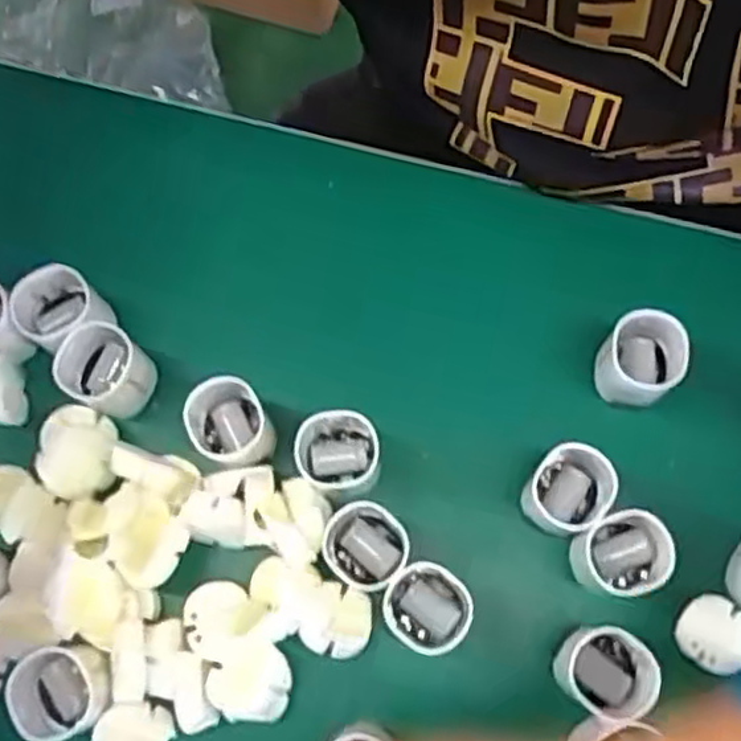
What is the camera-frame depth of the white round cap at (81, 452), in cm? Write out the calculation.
Edges: (70, 404), (70, 501)
Physical size parallel to the image plane ≈ 3.8 cm
Apparent size = 501 - 404 = 97 px
Focal length ≈ 860 px
Depth = focal length · physical size / apparent size = 860 · 3.8 / 97 = 33.7 cm
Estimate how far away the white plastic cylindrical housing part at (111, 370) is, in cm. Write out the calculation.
Edges: (67, 336), (142, 411)
Physical size parallel to the image plane ≈ 4.2 cm
Apparent size = √((142 - 67)² + (411 - 336)²) = 106 px
Depth = focal length · physical size / apparent size = 860 · 4.2 / 106 = 34.1 cm
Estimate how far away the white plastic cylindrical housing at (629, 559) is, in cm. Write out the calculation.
Edges: (568, 555), (676, 554)
Physical size parallel to the image plane ≈ 4.0 cm
Apparent size = √((676 - 568)² + (555 - 554)²) = 108 px
Depth = focal length · physical size / apparent size = 860 · 4.0 / 108 = 31.9 cm
